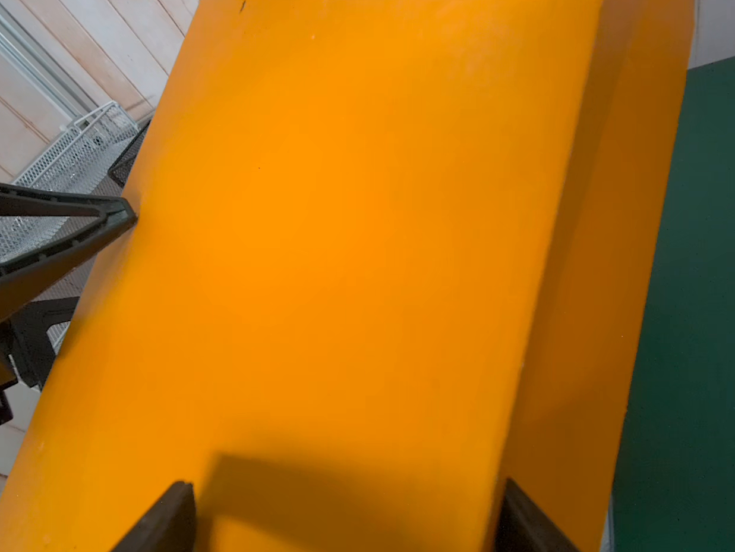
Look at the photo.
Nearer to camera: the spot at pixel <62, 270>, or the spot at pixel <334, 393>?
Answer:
The nearer one is the spot at pixel <334, 393>.
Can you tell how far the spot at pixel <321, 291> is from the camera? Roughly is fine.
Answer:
It's 94 millimetres away.
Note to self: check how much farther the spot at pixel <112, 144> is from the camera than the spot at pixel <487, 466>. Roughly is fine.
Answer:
553 millimetres farther.
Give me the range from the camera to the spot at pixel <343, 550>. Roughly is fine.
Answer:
The camera is 72 millimetres from the spot at pixel <343, 550>.
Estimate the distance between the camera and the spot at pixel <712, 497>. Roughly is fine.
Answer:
264 millimetres, roughly.
